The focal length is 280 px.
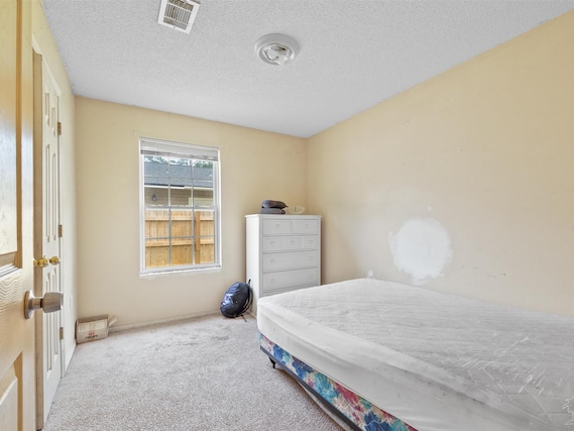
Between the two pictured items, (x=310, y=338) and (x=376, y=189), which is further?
(x=376, y=189)

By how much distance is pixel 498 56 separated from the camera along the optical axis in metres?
2.07

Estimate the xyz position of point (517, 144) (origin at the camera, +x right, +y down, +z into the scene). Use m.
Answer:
(1.65, -0.51, 1.97)

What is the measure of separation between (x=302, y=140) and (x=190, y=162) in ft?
5.52

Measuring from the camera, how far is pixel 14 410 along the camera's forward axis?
63 cm

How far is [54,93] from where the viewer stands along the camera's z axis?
213 centimetres

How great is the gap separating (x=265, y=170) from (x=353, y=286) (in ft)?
6.87

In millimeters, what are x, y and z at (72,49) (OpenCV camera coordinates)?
(-1608, -1241, 2180)

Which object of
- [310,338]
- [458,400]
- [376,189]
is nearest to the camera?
[458,400]

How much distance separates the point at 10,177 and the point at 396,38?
7.46 ft

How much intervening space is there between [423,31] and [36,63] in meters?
2.38

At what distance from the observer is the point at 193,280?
3.52 meters

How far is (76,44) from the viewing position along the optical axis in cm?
212

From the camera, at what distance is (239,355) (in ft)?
8.20

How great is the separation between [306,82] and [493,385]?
2525mm

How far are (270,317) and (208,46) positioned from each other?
206cm

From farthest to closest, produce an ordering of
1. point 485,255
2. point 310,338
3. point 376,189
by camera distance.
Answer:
1. point 376,189
2. point 485,255
3. point 310,338

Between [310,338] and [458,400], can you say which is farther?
[310,338]

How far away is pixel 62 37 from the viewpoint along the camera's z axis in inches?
80.5

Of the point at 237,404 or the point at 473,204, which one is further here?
the point at 473,204

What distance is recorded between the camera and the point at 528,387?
103 centimetres

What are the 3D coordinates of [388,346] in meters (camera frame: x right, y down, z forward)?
(0.51, 0.66, 1.40)

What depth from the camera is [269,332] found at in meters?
2.13
